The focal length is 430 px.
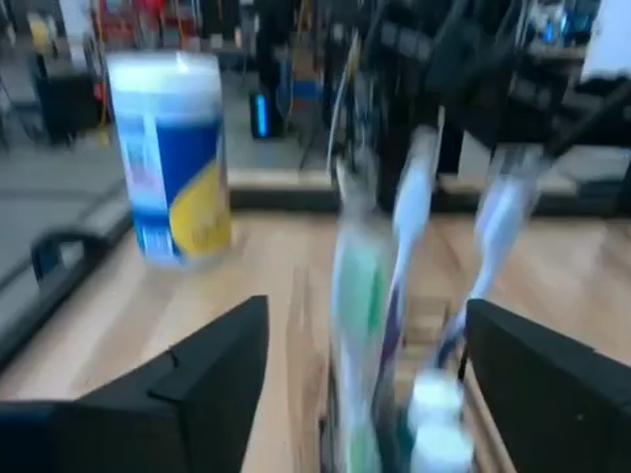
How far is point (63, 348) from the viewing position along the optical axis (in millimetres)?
361

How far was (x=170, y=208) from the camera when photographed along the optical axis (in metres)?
0.44

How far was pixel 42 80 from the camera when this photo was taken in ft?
10.90

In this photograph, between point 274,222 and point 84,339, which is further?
point 274,222

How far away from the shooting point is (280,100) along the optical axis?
373.0 cm

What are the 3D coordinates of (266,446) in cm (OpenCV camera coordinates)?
(-3.2, 13.9, 28.0)

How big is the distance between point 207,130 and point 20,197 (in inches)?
112.11

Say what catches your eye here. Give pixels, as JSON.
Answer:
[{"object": "upright brushes", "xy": [412, 224]}]

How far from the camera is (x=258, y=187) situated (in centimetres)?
66.6

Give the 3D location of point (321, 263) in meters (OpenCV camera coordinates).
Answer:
(0.007, 0.031, 0.498)

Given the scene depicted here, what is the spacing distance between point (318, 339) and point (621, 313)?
12.15 inches

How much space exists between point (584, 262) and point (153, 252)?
0.51 meters

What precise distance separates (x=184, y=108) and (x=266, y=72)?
354.6cm

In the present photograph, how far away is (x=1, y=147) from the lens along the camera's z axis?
141.73 inches

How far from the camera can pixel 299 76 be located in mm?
3692

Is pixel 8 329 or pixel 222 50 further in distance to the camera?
pixel 222 50

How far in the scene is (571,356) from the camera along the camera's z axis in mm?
71

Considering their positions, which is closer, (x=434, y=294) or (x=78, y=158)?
(x=434, y=294)
